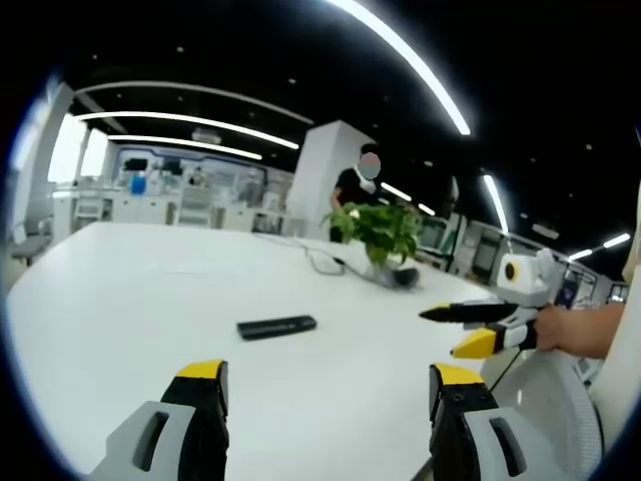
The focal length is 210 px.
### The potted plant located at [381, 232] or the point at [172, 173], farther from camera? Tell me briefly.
I think the point at [172, 173].

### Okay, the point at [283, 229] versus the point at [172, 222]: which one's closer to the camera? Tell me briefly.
the point at [172, 222]

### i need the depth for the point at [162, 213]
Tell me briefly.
It's about 1.9 m away.

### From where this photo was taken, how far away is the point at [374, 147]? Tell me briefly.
Approximately 1.7 m.

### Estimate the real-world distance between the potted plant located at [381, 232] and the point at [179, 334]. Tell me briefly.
roughly 0.7 m

